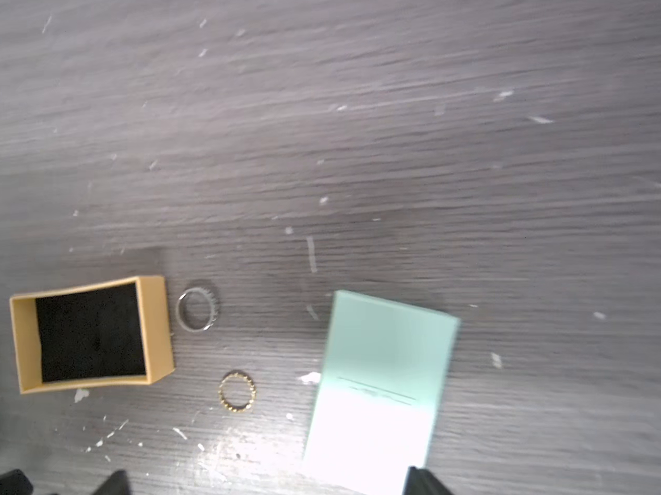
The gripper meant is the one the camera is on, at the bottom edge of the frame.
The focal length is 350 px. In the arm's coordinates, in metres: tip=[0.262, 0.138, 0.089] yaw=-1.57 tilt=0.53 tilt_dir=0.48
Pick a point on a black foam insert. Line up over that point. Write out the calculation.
Black foam insert: pixel (91, 323)
Going straight down, the gripper lands at: (318, 406)
Error right in the picture: about -0.130 m
Error up in the picture: about 0.030 m
Picture right, in the arm's axes = (cos(yaw), sin(yaw)) = (cos(-1.57), sin(-1.57)) = (0.001, -1.000)
Picture up, in the arm's axes = (-sin(yaw), cos(yaw)) = (1.000, 0.001)
Move = error right * picture right + error up * picture up = -0.130 * (0.001, -1.000) + 0.030 * (1.000, 0.001) = (0.030, 0.130) m
Goal = tip + move = (0.262, 0.138) + (0.030, 0.130) = (0.292, 0.268) m
Length of the move = sqrt(0.030^2 + 0.130^2) = 0.133 m
Lined up before moving (within 0.02 m)? 0.133 >= 0.02, so no
